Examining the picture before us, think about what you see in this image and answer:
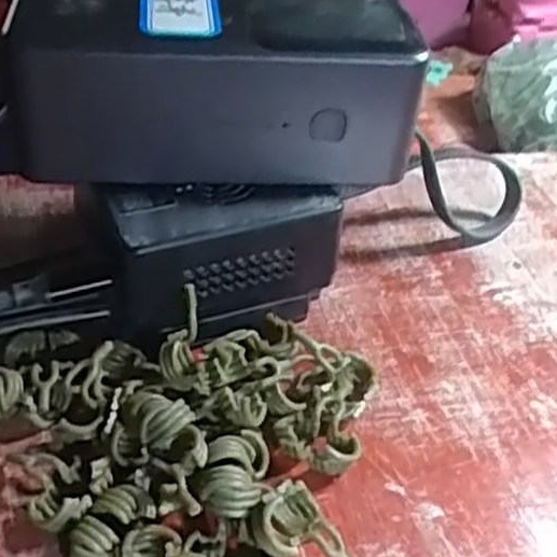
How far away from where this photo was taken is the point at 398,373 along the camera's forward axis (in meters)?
0.269

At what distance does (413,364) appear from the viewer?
273 millimetres

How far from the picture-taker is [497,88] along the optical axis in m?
0.426

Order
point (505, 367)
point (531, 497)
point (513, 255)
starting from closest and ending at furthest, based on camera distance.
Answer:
1. point (531, 497)
2. point (505, 367)
3. point (513, 255)

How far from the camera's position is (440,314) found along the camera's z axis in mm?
293

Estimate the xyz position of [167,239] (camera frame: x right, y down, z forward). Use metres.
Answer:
(-0.034, -0.012, 0.236)

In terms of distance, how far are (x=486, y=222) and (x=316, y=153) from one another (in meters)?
0.117

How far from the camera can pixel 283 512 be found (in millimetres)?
217

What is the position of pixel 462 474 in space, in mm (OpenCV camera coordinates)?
(56, 60, 239)

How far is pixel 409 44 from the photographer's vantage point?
9.43 inches

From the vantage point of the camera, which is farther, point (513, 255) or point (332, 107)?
point (513, 255)

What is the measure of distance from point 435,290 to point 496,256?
0.120ft

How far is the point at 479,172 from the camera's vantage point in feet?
1.214

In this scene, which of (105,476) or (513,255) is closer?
(105,476)

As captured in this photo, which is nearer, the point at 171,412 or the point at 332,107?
the point at 171,412

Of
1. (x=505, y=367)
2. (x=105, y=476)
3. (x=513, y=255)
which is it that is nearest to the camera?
(x=105, y=476)

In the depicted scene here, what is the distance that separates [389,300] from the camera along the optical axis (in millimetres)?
297

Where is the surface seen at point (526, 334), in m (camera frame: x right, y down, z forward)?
(0.091, 0.021, 0.289)

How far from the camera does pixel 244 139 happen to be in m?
0.244

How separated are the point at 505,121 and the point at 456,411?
211mm

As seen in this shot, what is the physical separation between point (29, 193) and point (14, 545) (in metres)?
0.165

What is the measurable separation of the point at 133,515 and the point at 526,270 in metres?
0.190

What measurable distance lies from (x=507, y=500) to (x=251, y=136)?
0.443 ft
